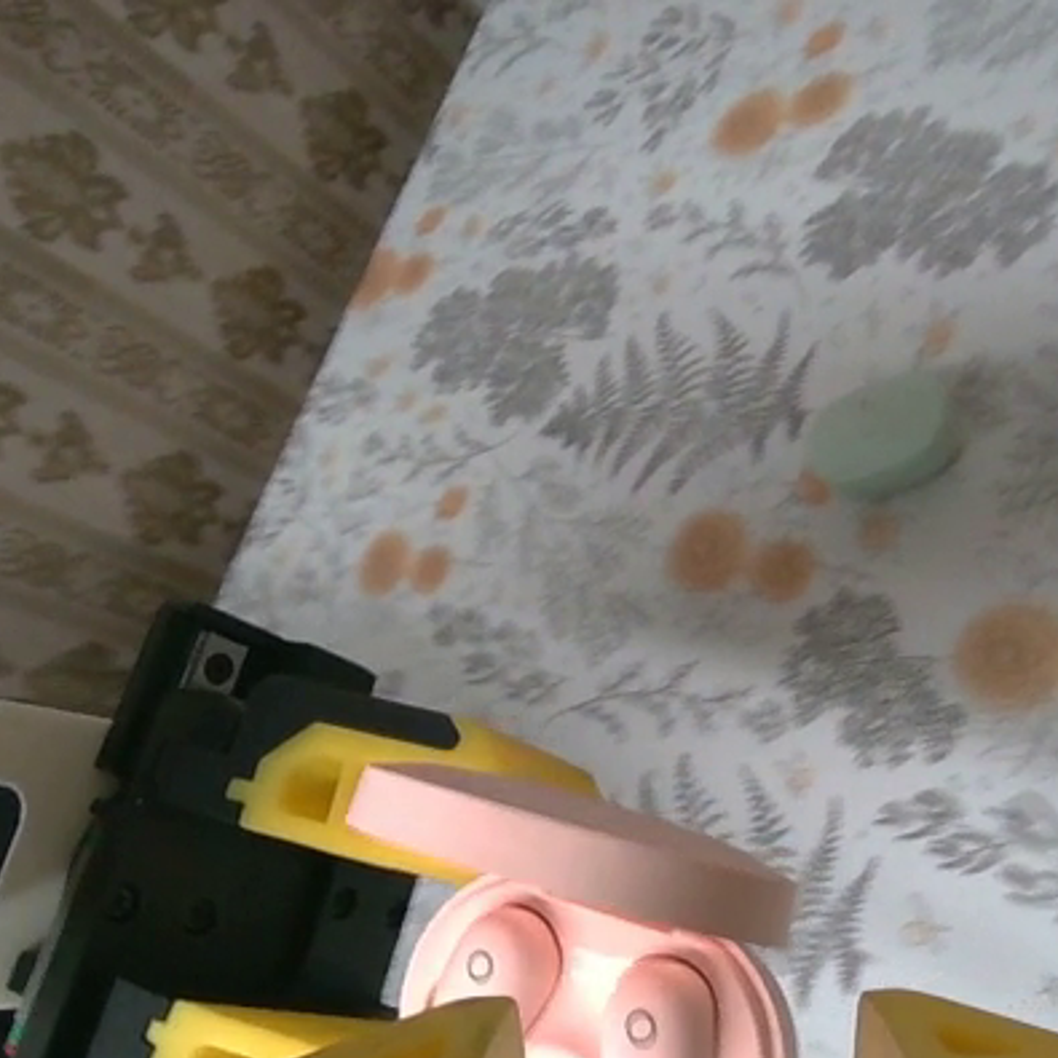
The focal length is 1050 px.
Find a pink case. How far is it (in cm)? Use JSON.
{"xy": [630, 885], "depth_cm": 11.1}
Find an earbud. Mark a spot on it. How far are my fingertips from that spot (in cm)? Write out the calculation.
Where the fingertips would meet: at (690, 1040), depth ≈ 9.3 cm
Earbud: at (660, 1016), depth ≈ 13.0 cm
Ahead = object depth - fingertip depth = 13.0 - 9.3 = 3.7 cm
Right of the fingertips ≈ -0.3 cm
Down from the fingertips ≈ 1.1 cm
Straight-line distance = √(ahead² + right² + down²) = √(3.7² + (-0.3)² + 1.1²) = 3.9 cm
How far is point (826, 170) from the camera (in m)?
0.499
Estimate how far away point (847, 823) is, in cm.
39.2
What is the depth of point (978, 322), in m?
0.428
